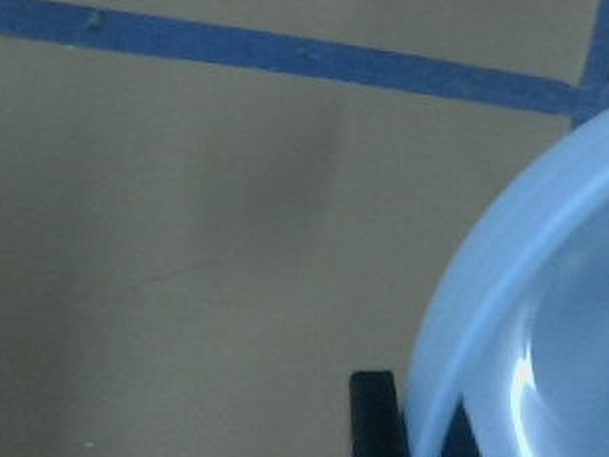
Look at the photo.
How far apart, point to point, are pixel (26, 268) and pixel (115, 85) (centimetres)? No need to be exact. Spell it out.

five centimetres

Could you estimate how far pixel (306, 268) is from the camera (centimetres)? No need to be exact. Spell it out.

twenty-six centimetres

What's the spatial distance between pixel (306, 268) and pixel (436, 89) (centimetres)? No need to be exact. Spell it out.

six centimetres

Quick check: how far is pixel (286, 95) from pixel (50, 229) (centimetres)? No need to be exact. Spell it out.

seven centimetres

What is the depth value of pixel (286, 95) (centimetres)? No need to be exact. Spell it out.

twenty-four centimetres

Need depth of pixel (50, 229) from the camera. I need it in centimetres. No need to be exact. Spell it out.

twenty-four centimetres

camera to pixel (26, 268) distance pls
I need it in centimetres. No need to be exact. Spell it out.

twenty-four centimetres

